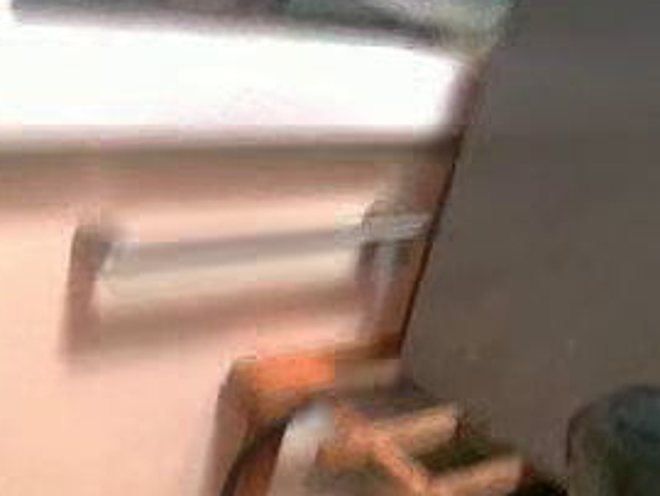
Operator: distance from camera to pixel 392,128 in cm? Tell me briefly.
Robot: Approximately 53.8 cm.
Operator: distance from camera to pixel 69,301 in cm? Tell me briefly.
Robot: Approximately 45.6 cm.
Operator: distance from camera to pixel 504,47 in cm? Tell me briefly.
Robot: Approximately 55.1 cm.
Operator: distance from camera to pixel 106,182 in cm? Tell me briefly.
Robot: Approximately 44.0 cm.
Operator: distance from camera to pixel 223,172 in cm? Tell me briefly.
Robot: Approximately 47.9 cm.
Operator: distance from camera to pixel 319,404 in cm? Tell me briefly.
Robot: Approximately 57.3 cm.
Operator: Pixel 152,338: more than 89 cm from the lens or not? (yes/no)
Robot: no
